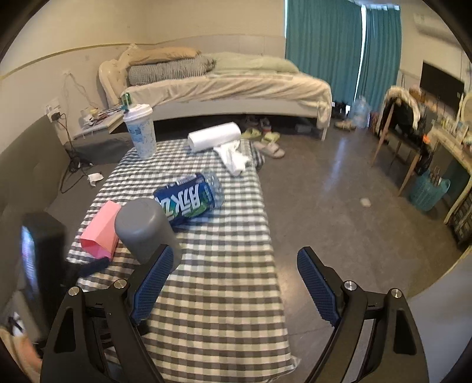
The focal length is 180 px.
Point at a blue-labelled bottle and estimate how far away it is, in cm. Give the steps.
Location: (188, 200)
Endpoints: (181, 178), (198, 216)
Size in pixels = sqrt((198 - 181)**2 + (216 - 178)**2) = 42 px
Actual size ~ 6.9 cm
Depth = focal length * actual size / size in pixels = 180 * 6.9 / 42 = 29.6 cm
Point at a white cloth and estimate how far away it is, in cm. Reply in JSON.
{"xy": [234, 157], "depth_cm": 41.0}
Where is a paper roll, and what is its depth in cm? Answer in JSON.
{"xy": [213, 136], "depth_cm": 47.1}
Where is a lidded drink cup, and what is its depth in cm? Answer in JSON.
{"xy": [140, 129], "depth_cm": 41.0}
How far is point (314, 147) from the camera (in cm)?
156.1
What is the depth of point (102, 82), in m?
1.046
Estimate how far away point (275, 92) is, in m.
1.349
